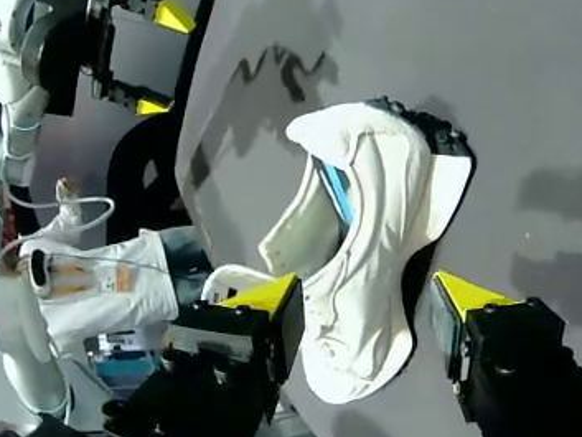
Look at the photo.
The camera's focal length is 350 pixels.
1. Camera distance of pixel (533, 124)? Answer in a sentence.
Seen from the camera, pixel (533, 124) lies at a depth of 7 inches.
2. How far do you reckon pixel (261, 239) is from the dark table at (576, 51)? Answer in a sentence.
Measured in 3D, the distance from pixel (261, 239) to the dark table at (576, 51) is 18 inches.
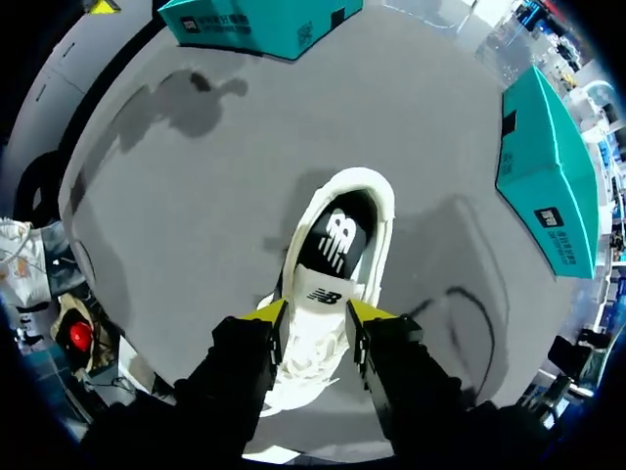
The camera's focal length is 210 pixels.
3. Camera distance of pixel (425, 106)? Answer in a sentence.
Seen from the camera, pixel (425, 106) lies at a depth of 10 inches.
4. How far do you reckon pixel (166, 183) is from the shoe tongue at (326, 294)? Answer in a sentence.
Measured in 3D, the distance from pixel (166, 183) to the shoe tongue at (326, 294) is 11 inches.
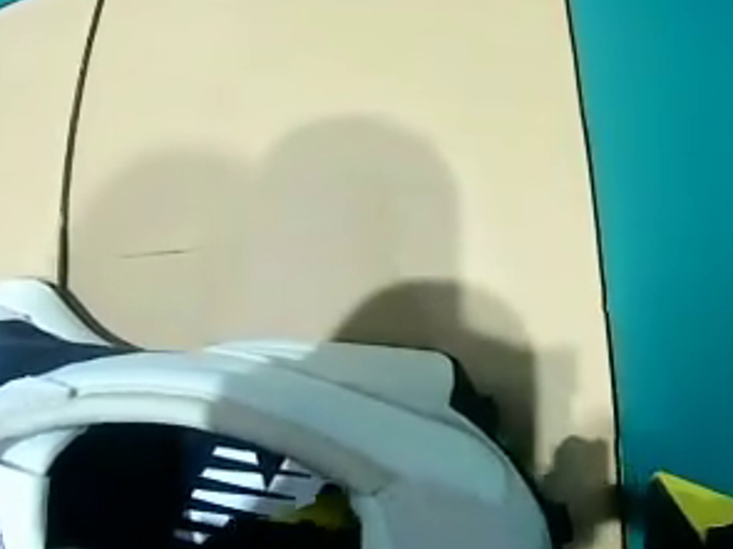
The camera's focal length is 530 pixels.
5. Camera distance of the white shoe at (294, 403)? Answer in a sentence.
Seen from the camera, the white shoe at (294, 403) lies at a depth of 3 inches.
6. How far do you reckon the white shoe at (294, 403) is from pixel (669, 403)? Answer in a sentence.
Measured in 3D, the distance from the white shoe at (294, 403) to pixel (669, 403) is 4 inches.
